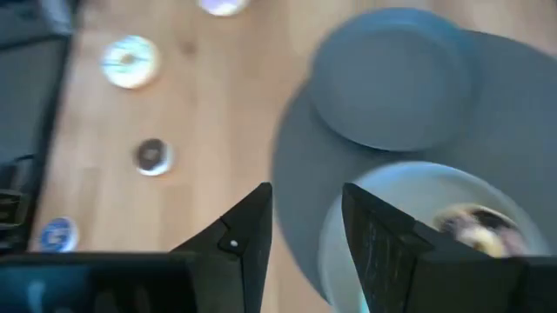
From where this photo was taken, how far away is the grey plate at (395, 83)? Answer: approx. 13.6 in
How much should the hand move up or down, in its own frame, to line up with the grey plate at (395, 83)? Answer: 0.7 in up
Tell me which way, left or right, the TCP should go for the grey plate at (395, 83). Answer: right
